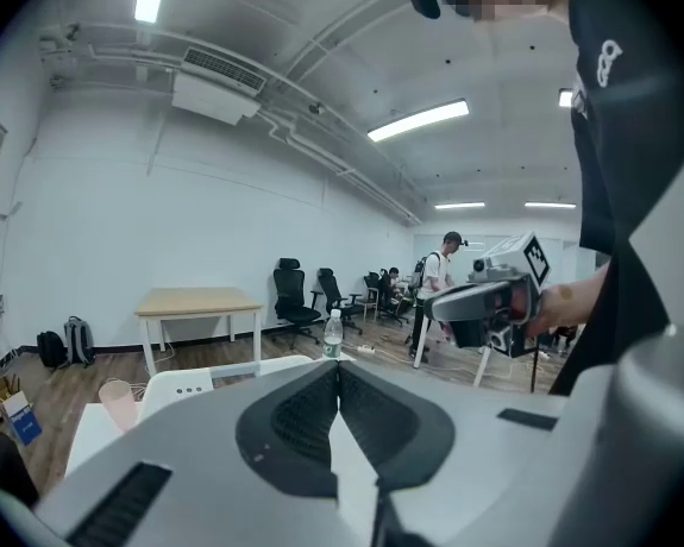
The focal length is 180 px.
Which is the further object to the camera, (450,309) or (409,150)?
(409,150)

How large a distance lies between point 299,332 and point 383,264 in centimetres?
308.7

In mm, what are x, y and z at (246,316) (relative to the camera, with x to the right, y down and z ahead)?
(-1344, 619, 2319)

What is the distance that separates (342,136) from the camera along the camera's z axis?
2596 millimetres

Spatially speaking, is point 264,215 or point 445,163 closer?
point 264,215

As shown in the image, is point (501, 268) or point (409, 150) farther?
point (409, 150)

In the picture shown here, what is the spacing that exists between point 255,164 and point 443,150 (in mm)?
3585

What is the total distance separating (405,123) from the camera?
166.1cm

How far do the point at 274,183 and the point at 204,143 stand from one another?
1141mm

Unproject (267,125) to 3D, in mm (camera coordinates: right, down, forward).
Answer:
(-1120, -2275, 2156)

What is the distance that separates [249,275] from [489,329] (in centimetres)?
260.7

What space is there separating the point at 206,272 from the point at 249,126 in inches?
86.54

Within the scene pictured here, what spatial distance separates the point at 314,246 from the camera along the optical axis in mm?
3133

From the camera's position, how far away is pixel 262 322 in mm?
2512

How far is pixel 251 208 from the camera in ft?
7.415

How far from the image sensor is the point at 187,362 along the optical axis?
1.437 meters

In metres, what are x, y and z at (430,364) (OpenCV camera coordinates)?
(1.208, 1.238, 2.178)

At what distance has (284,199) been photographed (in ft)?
8.603

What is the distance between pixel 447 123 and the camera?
2.272 m

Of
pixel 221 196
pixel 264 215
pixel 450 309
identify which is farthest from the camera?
pixel 264 215

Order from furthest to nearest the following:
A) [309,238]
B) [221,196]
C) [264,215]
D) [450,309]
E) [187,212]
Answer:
[309,238] → [264,215] → [221,196] → [187,212] → [450,309]

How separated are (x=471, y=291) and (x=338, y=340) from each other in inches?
20.13

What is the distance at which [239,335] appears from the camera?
7.395 feet
